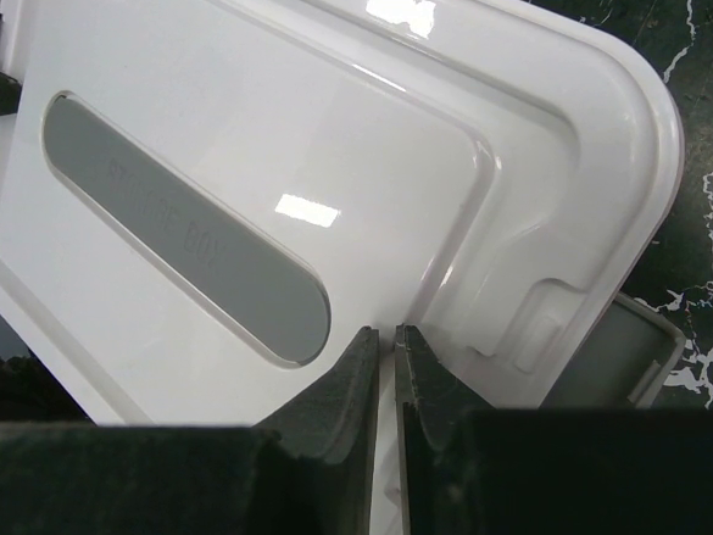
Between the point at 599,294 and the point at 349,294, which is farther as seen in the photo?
the point at 349,294

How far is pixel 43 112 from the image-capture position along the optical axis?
0.778 ft

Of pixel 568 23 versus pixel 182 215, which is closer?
pixel 568 23

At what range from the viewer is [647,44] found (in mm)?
239

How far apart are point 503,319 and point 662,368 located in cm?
5.0

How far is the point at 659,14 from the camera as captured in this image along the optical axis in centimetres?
23.5

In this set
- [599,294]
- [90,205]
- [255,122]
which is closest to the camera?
[599,294]

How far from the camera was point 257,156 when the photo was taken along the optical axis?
0.174m

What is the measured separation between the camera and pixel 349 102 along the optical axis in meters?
0.155

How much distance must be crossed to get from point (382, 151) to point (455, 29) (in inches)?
1.47

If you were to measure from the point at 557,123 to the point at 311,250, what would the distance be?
0.261 feet

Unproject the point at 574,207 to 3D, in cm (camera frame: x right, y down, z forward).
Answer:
(5.2, -1.4, 12.3)

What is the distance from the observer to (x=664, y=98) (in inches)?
4.50

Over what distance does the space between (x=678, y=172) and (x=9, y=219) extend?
0.910ft

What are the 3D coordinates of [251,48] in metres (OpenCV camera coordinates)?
(-0.034, -0.071, 0.174)

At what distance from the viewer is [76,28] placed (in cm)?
22.2

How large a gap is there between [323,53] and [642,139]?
94 mm

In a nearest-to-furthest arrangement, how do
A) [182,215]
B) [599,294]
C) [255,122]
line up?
1. [599,294]
2. [255,122]
3. [182,215]

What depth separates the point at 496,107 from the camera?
0.439 feet

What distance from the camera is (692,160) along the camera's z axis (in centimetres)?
23.3

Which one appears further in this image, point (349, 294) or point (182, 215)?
point (182, 215)

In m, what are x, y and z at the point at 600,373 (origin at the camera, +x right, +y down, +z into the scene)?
(0.072, 0.031, 0.150)

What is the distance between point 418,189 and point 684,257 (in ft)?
0.548
